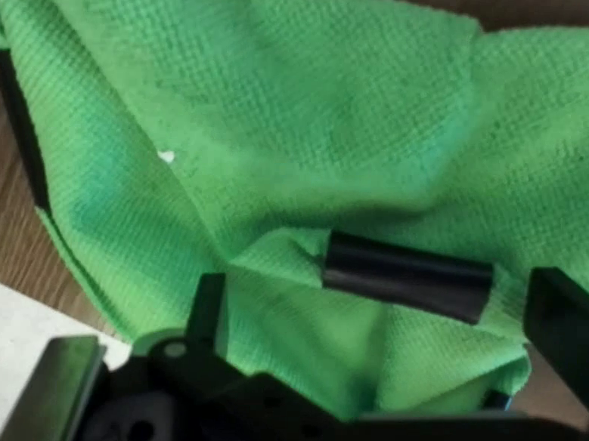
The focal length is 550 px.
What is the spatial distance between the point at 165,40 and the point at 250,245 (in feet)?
0.22

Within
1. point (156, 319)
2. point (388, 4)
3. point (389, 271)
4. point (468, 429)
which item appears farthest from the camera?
point (156, 319)

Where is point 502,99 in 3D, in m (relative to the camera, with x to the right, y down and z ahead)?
(0.051, -0.030, 0.137)

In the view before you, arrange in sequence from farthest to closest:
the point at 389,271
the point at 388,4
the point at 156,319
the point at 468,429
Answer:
the point at 156,319 → the point at 389,271 → the point at 388,4 → the point at 468,429

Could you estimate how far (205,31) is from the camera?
0.13 meters

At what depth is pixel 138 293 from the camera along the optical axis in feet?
0.58

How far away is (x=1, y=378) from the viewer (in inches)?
49.79

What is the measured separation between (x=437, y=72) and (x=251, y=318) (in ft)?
0.32

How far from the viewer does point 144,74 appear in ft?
0.46

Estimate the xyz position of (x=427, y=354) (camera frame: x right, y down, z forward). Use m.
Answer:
(0.045, 0.045, 0.187)

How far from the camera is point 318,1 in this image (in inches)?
5.27

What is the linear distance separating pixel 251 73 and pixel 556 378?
0.495 feet

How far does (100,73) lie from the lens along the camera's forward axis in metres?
0.15

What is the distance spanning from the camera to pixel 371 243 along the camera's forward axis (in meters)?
0.16

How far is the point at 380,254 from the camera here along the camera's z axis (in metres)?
0.16

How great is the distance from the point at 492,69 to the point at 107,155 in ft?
0.34

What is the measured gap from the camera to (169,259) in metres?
0.17

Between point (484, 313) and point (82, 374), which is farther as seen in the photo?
point (484, 313)

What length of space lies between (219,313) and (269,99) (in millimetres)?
56

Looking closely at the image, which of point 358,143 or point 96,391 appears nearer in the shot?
point 96,391

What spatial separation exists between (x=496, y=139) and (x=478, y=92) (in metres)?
0.01

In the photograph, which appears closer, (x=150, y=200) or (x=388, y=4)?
(x=388, y=4)

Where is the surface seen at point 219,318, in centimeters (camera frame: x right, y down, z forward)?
(-1.8, 2.3, 13.2)
